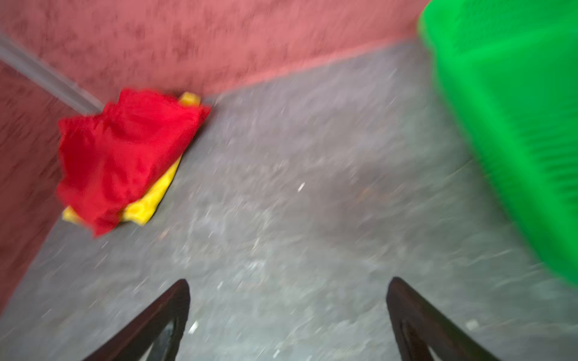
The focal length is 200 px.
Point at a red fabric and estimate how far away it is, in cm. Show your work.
Pixel: (119, 148)
Edge pixels: (62, 201), (160, 94)
Size in the image = √((160 - 62)² + (201 - 94)²) = 145 px
True size ≈ 30.3 cm
Distance from the camera = focal length · true size / size in the image = 200 · 30.3 / 145 = 41.8 cm
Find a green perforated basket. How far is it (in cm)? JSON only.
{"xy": [502, 47], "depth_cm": 30.2}
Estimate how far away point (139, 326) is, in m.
0.07
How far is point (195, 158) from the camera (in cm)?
45.0
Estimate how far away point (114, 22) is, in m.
0.44
